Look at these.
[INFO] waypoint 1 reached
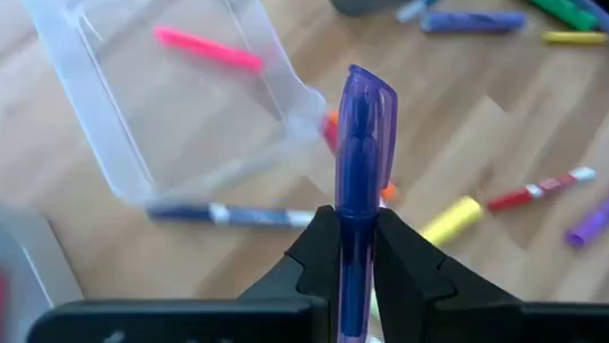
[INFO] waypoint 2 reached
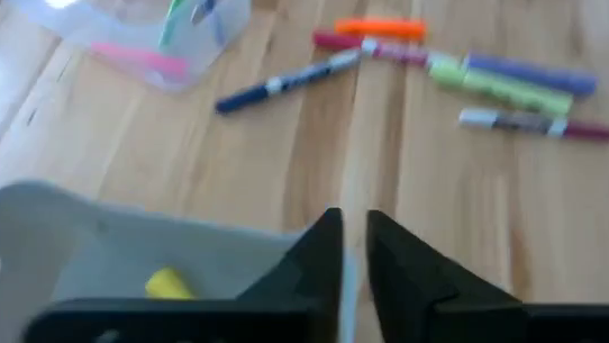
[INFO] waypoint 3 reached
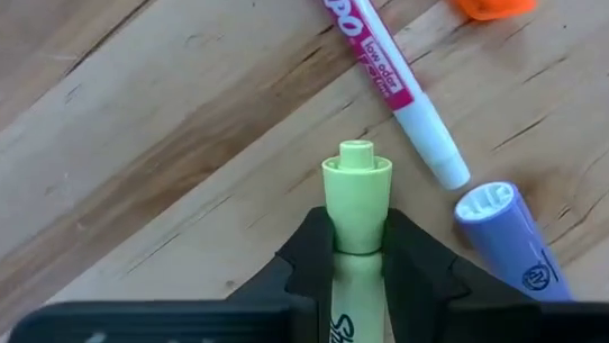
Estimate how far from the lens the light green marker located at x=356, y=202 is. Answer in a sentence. The depth is 90 mm.
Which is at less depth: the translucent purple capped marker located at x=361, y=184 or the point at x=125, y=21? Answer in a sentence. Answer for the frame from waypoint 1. The translucent purple capped marker located at x=361, y=184 is nearer the lens.
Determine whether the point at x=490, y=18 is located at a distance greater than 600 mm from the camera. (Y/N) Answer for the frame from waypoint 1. N
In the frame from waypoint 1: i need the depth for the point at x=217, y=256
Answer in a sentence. I'd say 293 mm.
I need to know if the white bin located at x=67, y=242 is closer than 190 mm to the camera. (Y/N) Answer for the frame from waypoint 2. N
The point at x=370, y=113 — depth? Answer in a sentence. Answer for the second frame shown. I'd estimate 309 mm.
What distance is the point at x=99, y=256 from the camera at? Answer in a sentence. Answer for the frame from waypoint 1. The depth is 277 mm.
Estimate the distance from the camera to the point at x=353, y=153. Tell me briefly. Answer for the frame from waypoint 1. Maybe 93 mm.
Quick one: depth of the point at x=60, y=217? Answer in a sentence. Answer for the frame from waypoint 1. The camera is 276 mm from the point at x=60, y=217.
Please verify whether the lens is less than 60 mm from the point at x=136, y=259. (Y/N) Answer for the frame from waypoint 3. N
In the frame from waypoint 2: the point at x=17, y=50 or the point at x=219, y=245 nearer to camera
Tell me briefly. The point at x=219, y=245.
